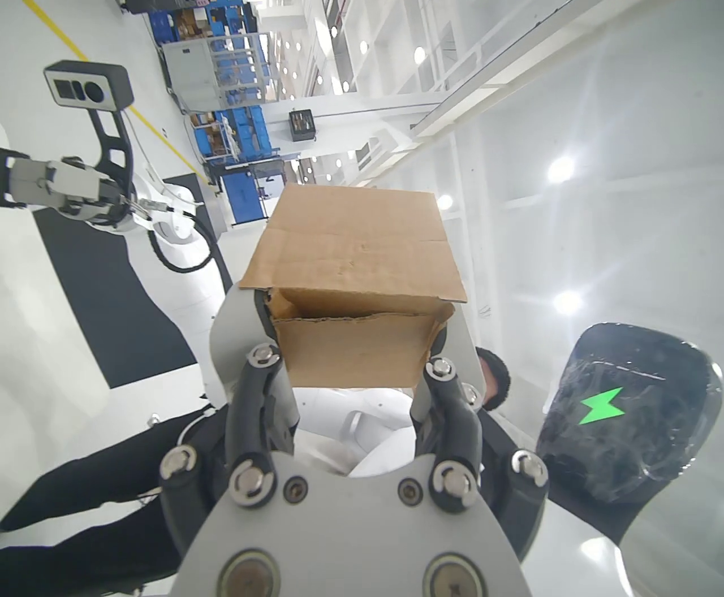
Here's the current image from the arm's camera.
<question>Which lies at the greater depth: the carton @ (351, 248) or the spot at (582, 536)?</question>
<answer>The spot at (582, 536) is farther.</answer>
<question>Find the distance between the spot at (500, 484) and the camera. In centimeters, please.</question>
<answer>Depth: 6.8 cm.</answer>
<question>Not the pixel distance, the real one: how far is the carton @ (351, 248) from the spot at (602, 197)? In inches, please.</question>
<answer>Somewhere around 223.6 in.</answer>
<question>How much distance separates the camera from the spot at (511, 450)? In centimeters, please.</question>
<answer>7.5 cm, roughly.</answer>
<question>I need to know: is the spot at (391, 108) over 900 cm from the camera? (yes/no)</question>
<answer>no</answer>
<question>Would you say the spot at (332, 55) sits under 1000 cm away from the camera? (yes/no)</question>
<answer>yes</answer>
